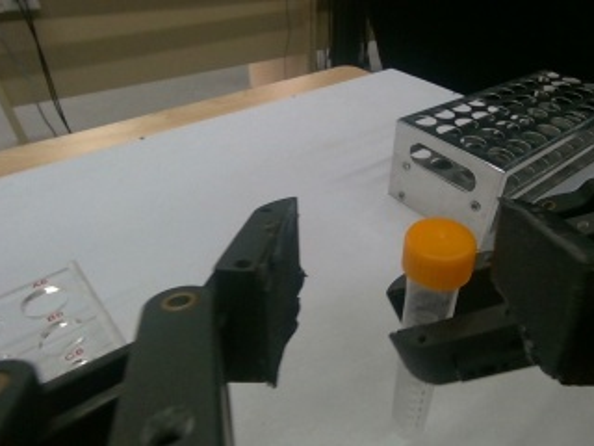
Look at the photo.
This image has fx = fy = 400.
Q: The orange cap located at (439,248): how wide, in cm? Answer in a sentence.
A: Side to side, the width of the orange cap located at (439,248) is about 2.1 centimetres.
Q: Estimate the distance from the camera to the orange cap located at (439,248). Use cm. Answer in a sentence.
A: The camera sees the orange cap located at (439,248) at a depth of 11.6 centimetres.
